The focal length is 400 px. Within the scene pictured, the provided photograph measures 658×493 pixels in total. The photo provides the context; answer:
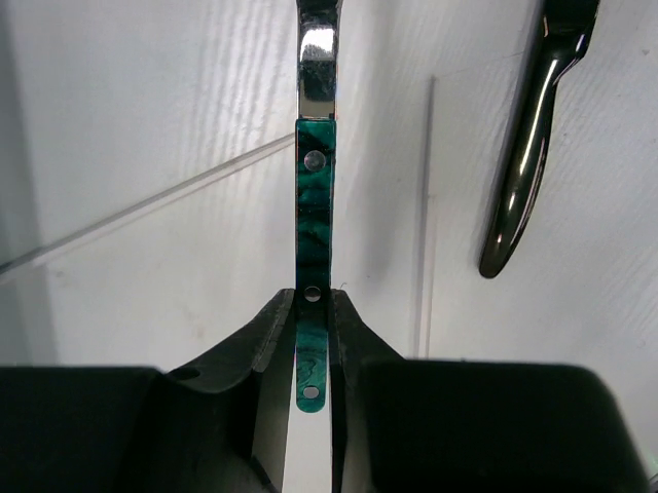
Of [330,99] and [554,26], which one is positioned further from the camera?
[554,26]

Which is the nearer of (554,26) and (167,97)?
(554,26)

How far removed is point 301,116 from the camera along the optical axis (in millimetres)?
116

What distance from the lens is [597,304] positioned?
0.683 ft

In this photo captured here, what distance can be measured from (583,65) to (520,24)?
0.030 meters

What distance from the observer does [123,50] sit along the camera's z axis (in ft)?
0.553

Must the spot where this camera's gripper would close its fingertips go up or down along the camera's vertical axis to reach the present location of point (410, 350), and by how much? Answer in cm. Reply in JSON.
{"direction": "down", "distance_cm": 4.1}

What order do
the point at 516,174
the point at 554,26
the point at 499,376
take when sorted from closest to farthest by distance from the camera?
1. the point at 499,376
2. the point at 554,26
3. the point at 516,174

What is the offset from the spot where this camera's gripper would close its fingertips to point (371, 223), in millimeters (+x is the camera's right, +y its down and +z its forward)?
(28, -32, 49)

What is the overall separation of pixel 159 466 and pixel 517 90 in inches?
6.91

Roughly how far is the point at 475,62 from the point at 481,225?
7.3 centimetres

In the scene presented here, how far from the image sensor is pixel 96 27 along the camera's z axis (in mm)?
165

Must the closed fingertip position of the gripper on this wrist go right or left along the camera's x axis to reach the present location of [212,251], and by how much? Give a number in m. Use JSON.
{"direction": "left", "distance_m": 0.056}

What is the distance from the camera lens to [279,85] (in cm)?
16.9

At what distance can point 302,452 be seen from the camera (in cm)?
30.7

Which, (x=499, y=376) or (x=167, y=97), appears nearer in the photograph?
(x=499, y=376)

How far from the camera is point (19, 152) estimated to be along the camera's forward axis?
7.86 inches

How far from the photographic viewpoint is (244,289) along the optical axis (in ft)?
0.751

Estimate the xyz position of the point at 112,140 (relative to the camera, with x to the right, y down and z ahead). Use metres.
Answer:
(-0.102, -0.054, 0.191)

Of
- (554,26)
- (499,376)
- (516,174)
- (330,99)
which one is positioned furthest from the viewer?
(516,174)

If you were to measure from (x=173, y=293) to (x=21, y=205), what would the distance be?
93 millimetres

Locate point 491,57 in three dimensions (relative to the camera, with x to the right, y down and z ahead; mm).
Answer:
(65, -76, 155)

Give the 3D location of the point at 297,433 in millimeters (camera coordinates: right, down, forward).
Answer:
(-20, 134, 295)

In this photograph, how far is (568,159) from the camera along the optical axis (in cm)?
17.2

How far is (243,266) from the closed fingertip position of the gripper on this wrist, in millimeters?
82

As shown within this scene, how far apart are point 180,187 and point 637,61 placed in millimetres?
200

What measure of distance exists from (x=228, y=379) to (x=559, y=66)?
0.529 feet
